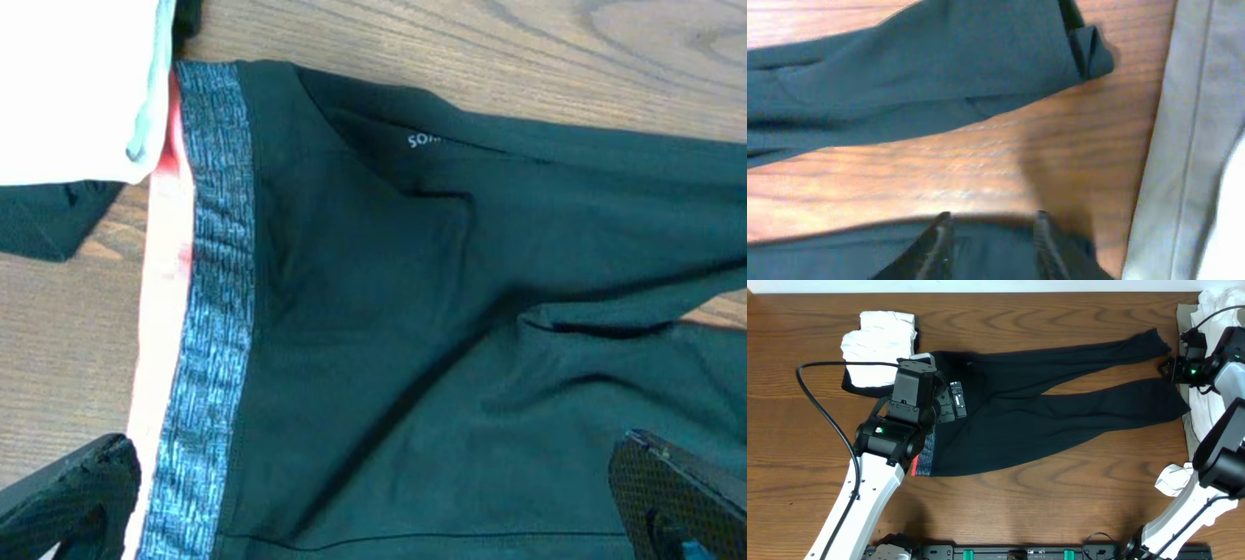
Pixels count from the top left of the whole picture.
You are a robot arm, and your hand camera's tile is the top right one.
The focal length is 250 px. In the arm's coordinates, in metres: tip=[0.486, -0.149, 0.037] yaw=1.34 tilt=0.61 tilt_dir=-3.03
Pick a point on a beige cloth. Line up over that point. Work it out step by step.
Beige cloth: at (1191, 156)
Going straight down, the gripper lands at: (1012, 214)
Offset right in the image ≈ 0.084 m
Offset up in the image ≈ 0.031 m
Image right, in the arm's axes = (cos(yaw), sin(yaw)) = (cos(1.34), sin(1.34)) = (0.229, 0.973)
Image up, in the arm's axes = (-sin(yaw), cos(yaw)) = (-0.973, 0.229)
Move = offset right * image right + offset up * image up = 0.084 * (0.229, 0.973) + 0.031 * (-0.973, 0.229) = (-0.011, 0.089) m
Goal = tip + move = (0.486, -0.149) + (-0.011, 0.089) = (0.475, -0.060) m
Distance to move = sqrt((-0.011)^2 + 0.089^2) = 0.090 m
Lined up to begin with (within 0.02 m)? 0.090 >= 0.02, so no
